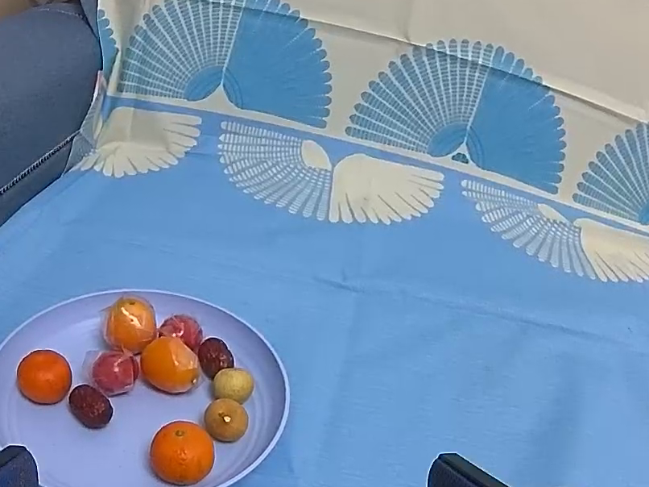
[request] camera to the orange fruit located at 182,455 distance pls
Measure in cm. Just the number.
[reply] 33.7
[request] Measure the width of the orange fruit located at 182,455 from the image. Measure in cm. Just the number.
[reply] 3.7
[request] how far the orange fruit located at 182,455 from the pale blue plate located at 93,469
Measure in cm. Just the number.
[reply] 5.9
[request] From where this photo was taken, how far away is the pale blue plate located at 93,469 (cm)? Just the number.
[reply] 35.0
